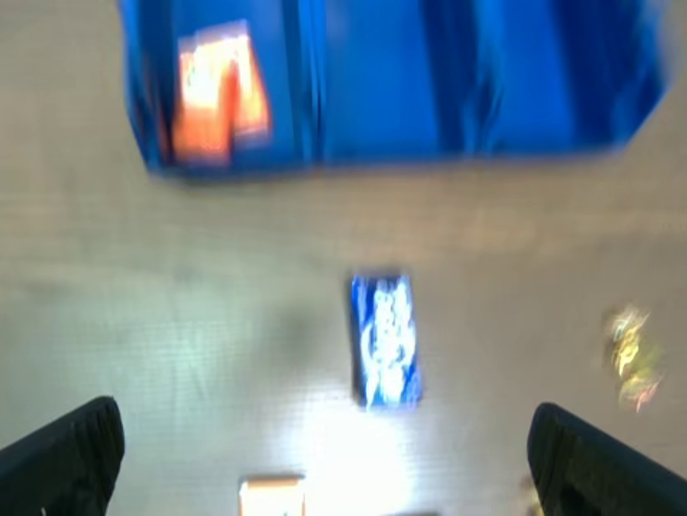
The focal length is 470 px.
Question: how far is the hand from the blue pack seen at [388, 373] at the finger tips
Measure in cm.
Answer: 17.7 cm in a straight line.

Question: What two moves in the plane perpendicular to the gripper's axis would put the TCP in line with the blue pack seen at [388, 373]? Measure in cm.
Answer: To center the blue pack seen at [388, 373] on the tool axis, the gripper moves 3.2 cm to the right and 10.3 cm down.

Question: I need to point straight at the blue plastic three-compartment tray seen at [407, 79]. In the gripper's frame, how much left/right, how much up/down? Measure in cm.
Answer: Go 4.4 cm to the right and 4.3 cm up.

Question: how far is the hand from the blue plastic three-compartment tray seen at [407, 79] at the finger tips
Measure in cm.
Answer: 27.5 cm in a straight line.

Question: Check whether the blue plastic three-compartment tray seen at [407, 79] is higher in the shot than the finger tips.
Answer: Yes.

